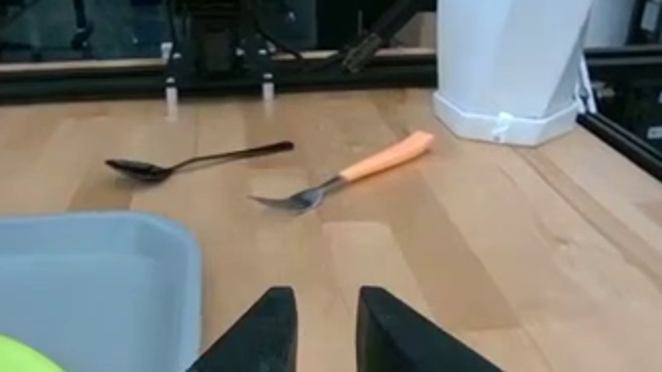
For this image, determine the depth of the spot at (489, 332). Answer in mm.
382 mm.
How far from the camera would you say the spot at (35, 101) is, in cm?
72.0 cm.
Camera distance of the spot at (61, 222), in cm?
42.7 cm.
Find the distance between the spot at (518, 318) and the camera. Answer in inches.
15.6 in.
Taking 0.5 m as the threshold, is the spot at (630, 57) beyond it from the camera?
Yes.
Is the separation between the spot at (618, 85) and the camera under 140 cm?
Yes.
